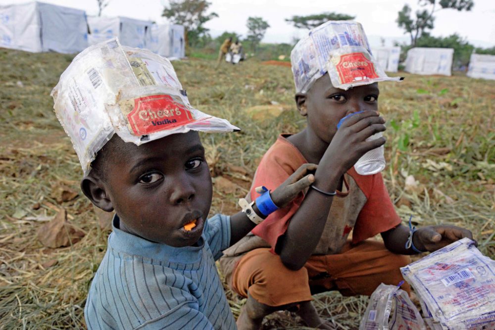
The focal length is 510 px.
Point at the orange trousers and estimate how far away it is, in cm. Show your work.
Position in the image: (319, 273)
Endpoints: (231, 284), (409, 261)
Size in pixels = √((409 - 231)² + (284 - 261)²) = 179 px
True size ≈ 33.7 cm
Depth = focal length · true size / size in pixels = 510 · 33.7 / 179 = 96.0 cm
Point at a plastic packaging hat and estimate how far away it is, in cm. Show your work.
Position in the image: (124, 100)
Endpoints: (51, 93), (238, 128)
Size in pixels = √((238 - 51)² + (128 - 93)²) = 190 px
True size ≈ 23.6 cm
Depth = focal length · true size / size in pixels = 510 · 23.6 / 190 = 63.3 cm
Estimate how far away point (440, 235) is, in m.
0.865
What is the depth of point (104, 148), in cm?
63.7
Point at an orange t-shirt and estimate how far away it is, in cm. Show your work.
Position in the image: (345, 208)
Endpoints: (253, 181), (398, 224)
Size in pixels = √((398 - 253)² + (224 - 181)²) = 151 px
True size ≈ 28.4 cm
Depth = focal length · true size / size in pixels = 510 · 28.4 / 151 = 95.9 cm
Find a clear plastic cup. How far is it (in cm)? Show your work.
Position in the image: (370, 157)
Endpoints: (352, 113), (375, 173)
Size in pixels = √((375 - 352)² + (173 - 113)²) = 64 px
True size ≈ 11.6 cm
Depth = focal length · true size / size in pixels = 510 · 11.6 / 64 = 92.4 cm
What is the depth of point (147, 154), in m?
0.621
